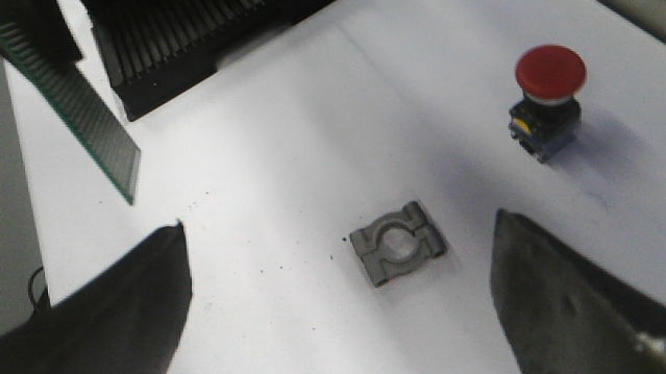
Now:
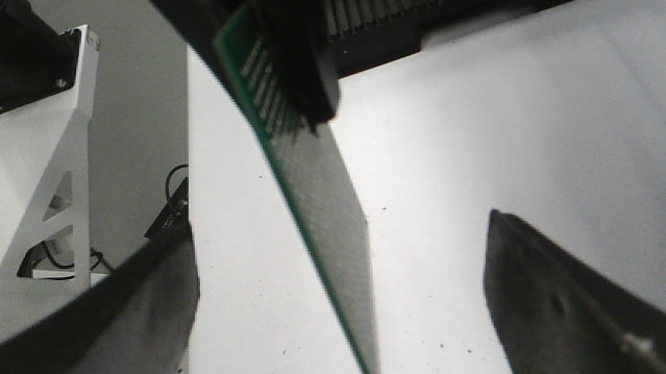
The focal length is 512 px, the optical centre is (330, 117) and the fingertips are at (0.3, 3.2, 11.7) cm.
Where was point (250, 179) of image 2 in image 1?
[91, 205]
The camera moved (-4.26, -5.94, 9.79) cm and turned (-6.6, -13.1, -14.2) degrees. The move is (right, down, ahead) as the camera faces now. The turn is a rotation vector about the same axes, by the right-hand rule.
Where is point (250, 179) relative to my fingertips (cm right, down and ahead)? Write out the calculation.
Same point in image 1: (91, 205)
Lens distortion: small
With the camera's turn undone = (91, 205) rotated by (6.6, 13.1, 14.2) degrees = (216, 99)
Disparity in y = 99 - 179 = -80 px
Pixels from centre = 99 - 117 = -18 px
Depth = (focal length * move down - pixels from centre * move ahead) / disparity = (512 * (-5.94) - (-18) * 9.79) / (-80) = (-3041.28 - (-176.22)) / (-80) = -2865.06 / (-80) = 35.8 cm
Right of the camera = (x - centre x) * depth / focal length = (250 - 330) * 35.8 / 512 = -5.6 cm
Down from the camera = (y - centre y) * depth / focal length = (179 - 117) * 35.8 / 512 = 4.3 cm
Offset = (right, down, depth) - fingertips = (-5.6, 4.3, 35.8) - (0.3, 3.2, 11.7) = (-5.9, 1.1, 24.1) cm
Would the fingertips close on that exact spot? no
